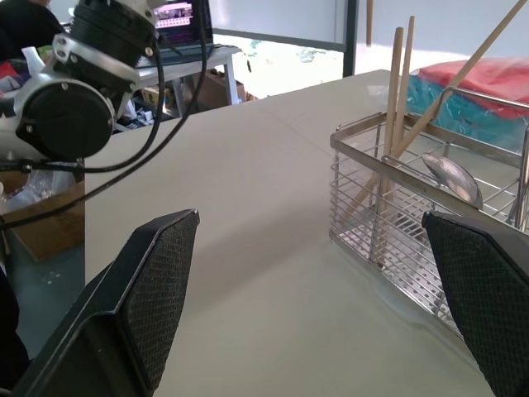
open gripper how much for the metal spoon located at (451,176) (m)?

0.016 m.

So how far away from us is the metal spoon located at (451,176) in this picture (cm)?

20.5 cm.

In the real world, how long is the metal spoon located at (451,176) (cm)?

4.7 cm.

